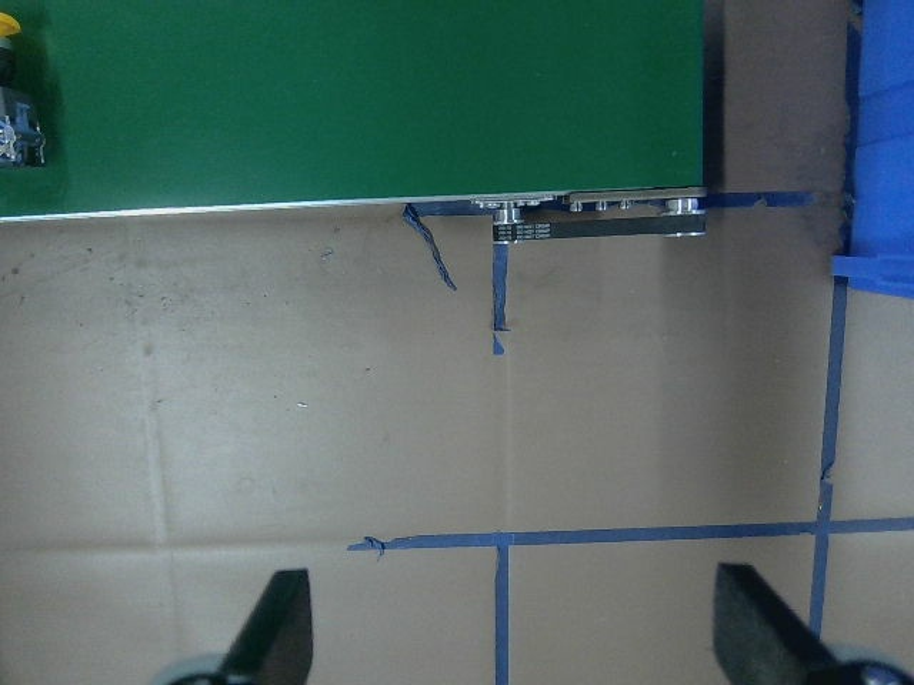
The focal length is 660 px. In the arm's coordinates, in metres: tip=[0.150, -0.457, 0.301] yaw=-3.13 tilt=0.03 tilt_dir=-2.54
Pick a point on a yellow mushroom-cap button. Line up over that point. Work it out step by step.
Yellow mushroom-cap button: at (10, 27)
Where the gripper would land: (467, 383)
Offset right in the image ≈ -0.248 m
Offset up in the image ≈ 0.217 m
Image right, in the arm's axes = (cos(yaw), sin(yaw)) = (cos(-3.13), sin(-3.13)) = (-1.000, -0.012)
Image up, in the arm's axes = (-sin(yaw), cos(yaw)) = (0.012, -1.000)
Move = offset right × image right + offset up × image up = -0.248 × (-1.000, -0.012) + 0.217 × (0.012, -1.000) = (0.251, -0.214) m
New position = tip + move = (0.150, -0.457) + (0.251, -0.214) = (0.401, -0.671) m
Distance to move = √(0.251² + (-0.214)²) = 0.330 m
Lined up before the move (within 0.02 m)? 0.330 ≥ 0.02, so no
